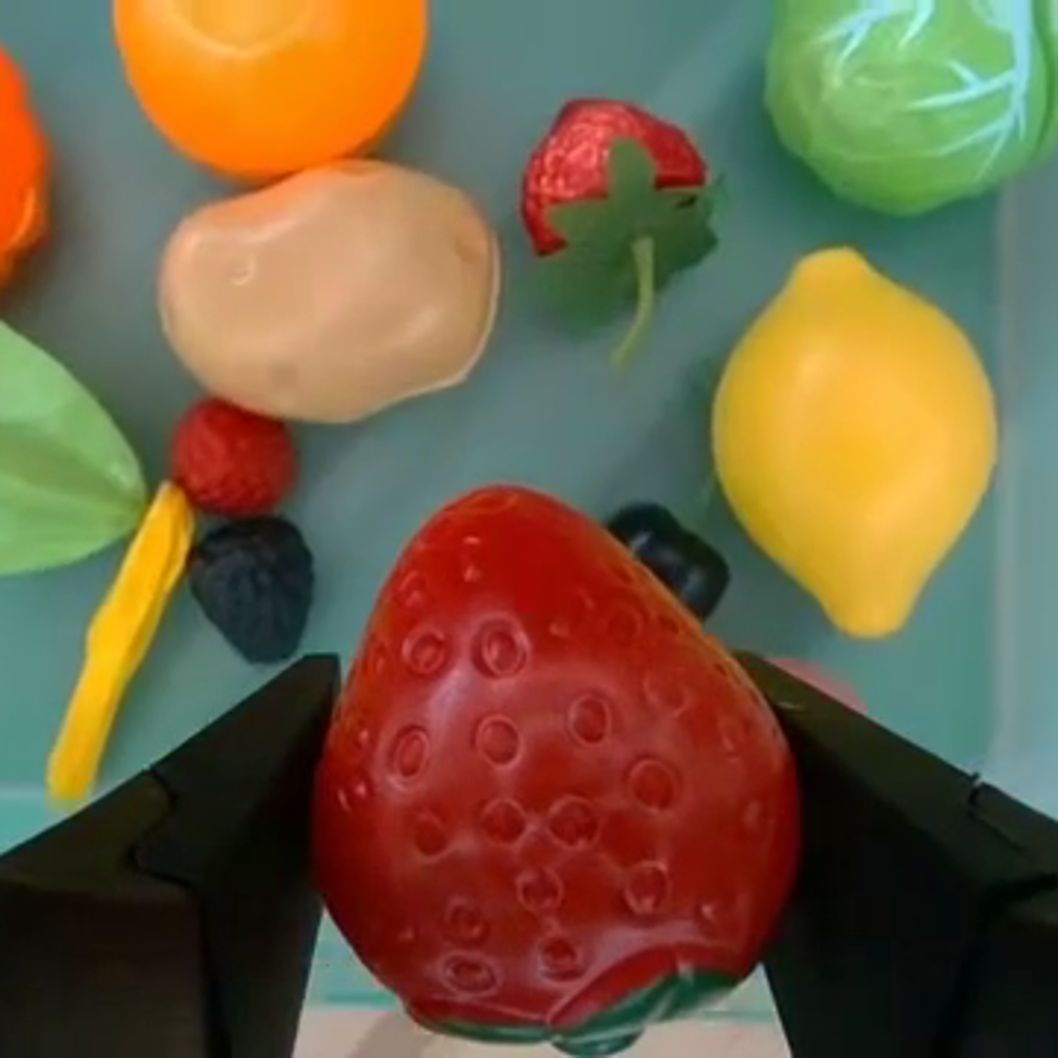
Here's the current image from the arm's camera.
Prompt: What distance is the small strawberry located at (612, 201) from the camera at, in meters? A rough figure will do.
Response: 0.16 m

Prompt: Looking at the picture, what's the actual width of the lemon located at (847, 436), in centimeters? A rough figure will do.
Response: 5 cm

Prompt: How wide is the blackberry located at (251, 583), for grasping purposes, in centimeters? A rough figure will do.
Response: 2 cm

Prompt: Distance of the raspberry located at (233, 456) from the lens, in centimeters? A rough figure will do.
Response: 17 cm

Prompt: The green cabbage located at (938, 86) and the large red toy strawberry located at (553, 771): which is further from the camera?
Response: the green cabbage

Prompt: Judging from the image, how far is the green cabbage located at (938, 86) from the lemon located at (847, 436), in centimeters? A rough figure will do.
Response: 5 cm

